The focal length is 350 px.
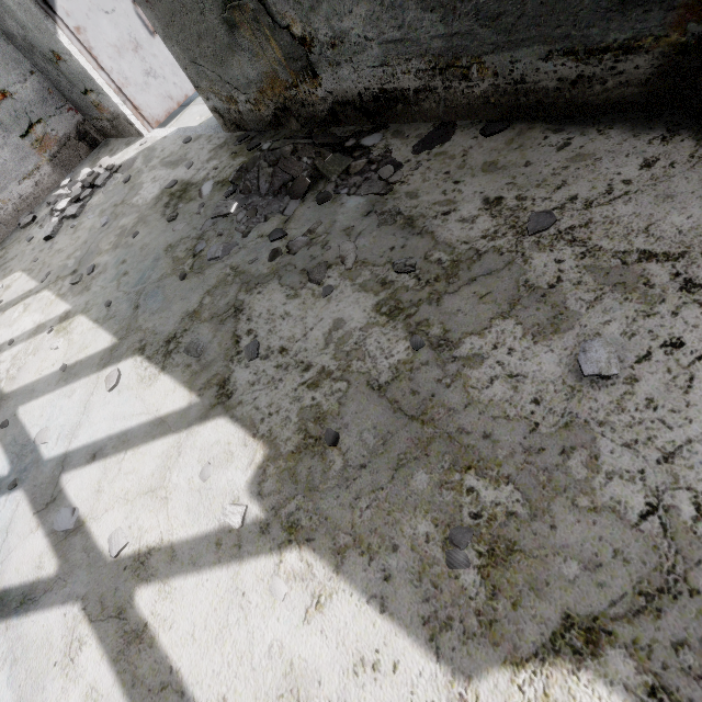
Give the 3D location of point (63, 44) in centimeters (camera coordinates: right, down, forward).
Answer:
(-414, -440, 504)

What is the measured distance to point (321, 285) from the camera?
103 inches

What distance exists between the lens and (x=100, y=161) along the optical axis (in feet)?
20.3

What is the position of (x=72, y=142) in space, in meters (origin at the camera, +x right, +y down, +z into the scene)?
(-5.35, -4.02, 6.76)

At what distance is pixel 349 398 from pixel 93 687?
2.00 metres

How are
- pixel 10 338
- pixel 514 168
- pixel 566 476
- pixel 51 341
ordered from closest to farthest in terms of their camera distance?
pixel 566 476 → pixel 514 168 → pixel 51 341 → pixel 10 338

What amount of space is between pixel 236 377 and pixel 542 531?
6.56ft

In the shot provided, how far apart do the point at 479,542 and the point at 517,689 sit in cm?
46

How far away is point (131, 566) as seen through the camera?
2.09 meters

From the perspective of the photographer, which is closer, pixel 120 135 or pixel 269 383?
pixel 269 383

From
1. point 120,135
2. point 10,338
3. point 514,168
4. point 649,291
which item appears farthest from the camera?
point 120,135

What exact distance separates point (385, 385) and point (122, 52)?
7.00m

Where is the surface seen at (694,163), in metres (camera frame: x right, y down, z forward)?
(1.91, -1.04, 1.95)

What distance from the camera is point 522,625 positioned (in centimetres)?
132

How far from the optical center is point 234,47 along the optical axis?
3.52 meters

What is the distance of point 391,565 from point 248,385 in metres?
1.42

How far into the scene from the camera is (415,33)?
2562 millimetres

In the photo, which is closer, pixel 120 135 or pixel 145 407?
pixel 145 407

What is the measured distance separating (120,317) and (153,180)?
102 inches

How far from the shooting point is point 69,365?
11.3ft

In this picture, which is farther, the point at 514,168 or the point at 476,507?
the point at 514,168

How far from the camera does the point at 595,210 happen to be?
80.7 inches

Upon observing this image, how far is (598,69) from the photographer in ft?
7.22
